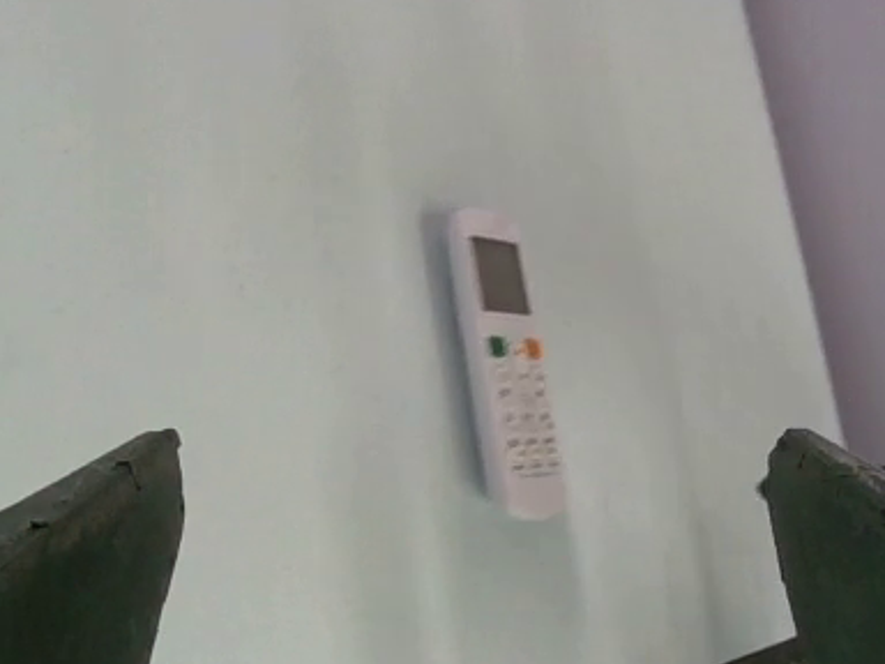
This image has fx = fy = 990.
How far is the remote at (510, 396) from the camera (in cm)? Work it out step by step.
True size ~ 14.7 cm
Opposite edges: (481, 212), (531, 519)
Apparent size = sqrt((531 - 481)**2 + (519 - 212)**2) = 311 px
Distance from the camera = focal length * true size / apparent size = 990 * 14.7 / 311 = 46.8 cm
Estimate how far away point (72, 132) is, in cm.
33.1
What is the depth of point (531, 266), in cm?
52.6
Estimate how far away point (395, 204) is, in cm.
45.3
